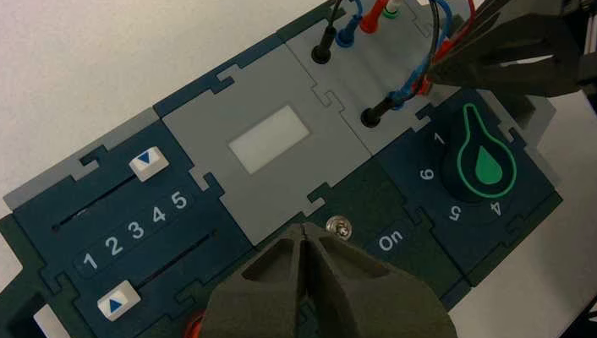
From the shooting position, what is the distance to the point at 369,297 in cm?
6.9

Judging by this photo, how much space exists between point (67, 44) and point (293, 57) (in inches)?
8.22

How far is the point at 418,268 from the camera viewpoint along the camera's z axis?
24.0 centimetres

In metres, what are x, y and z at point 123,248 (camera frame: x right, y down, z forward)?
(-0.101, 0.046, 0.206)

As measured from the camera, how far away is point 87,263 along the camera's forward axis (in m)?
0.200

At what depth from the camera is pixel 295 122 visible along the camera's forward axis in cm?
24.4

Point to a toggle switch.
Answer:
[336, 228]

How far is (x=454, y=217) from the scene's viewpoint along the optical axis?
9.92 inches

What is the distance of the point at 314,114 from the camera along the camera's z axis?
0.247 m

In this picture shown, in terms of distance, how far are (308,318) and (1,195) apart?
0.257m

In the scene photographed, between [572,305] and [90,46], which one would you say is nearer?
[90,46]

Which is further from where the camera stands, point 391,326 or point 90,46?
point 90,46

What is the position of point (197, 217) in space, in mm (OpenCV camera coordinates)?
(-61, 29, 218)

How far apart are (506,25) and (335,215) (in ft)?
0.450

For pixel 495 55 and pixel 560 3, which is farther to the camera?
pixel 495 55

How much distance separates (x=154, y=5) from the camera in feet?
1.089

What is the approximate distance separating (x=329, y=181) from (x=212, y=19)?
206 millimetres

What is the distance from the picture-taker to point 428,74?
24.6cm
